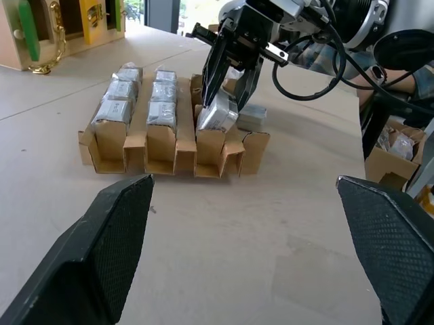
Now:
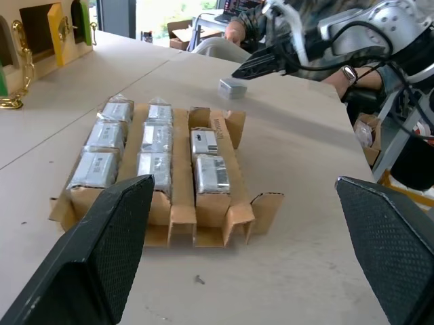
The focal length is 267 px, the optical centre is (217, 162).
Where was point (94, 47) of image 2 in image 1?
[125, 34]
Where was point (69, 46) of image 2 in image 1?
[100, 30]
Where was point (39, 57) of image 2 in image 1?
[73, 36]
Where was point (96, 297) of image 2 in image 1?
on the gripper
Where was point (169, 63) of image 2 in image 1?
[190, 52]
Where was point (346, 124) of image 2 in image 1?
[354, 115]
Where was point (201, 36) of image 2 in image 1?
hidden
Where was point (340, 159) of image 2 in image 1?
[332, 142]
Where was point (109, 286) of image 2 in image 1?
on the gripper
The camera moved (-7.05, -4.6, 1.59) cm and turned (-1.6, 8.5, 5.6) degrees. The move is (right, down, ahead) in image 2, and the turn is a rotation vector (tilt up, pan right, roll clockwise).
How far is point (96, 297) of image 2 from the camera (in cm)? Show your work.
In image 1: it moves with the camera, so can't triangulate
Depth: about 6.1 cm
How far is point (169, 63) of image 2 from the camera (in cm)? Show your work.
In image 1: (190, 52)
Lens distortion: small
Without the rotation = (190, 52) rotated by (1.6, -8.5, -5.6) degrees = (137, 45)
Shift in x = 137 - 169 = -32 px
Pixels from centre = 137 - 217 = -80 px
Depth = (focal length * move right - pixels from centre * move ahead) / shift = (267 * (-7.05) - (-80) * 1.59) / (-32) = (-1882.35 - (-127.2)) / (-32) = -1755.15 / (-32) = 54.8 cm
